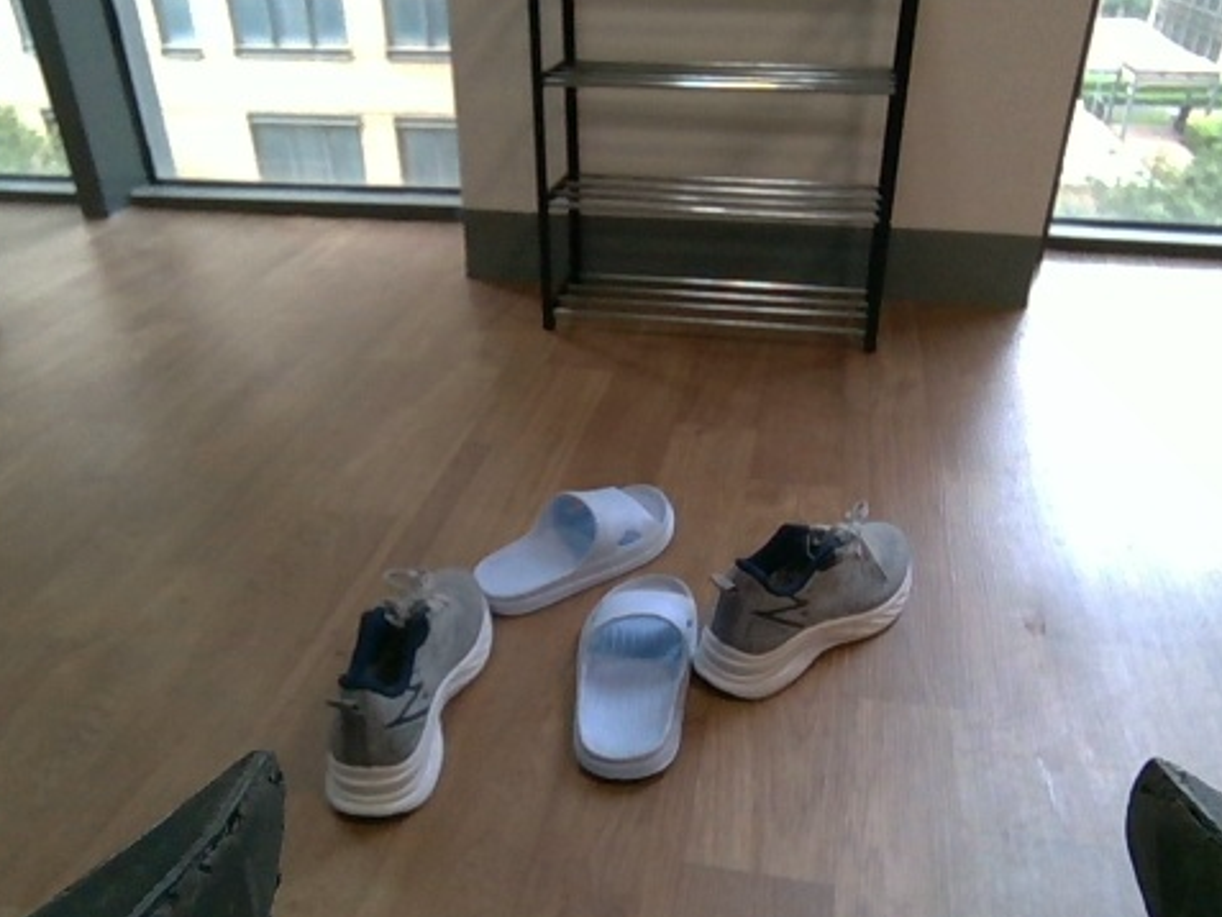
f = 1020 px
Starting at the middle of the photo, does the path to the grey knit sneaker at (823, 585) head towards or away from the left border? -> Away from.
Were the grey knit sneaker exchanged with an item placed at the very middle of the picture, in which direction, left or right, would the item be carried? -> Right.
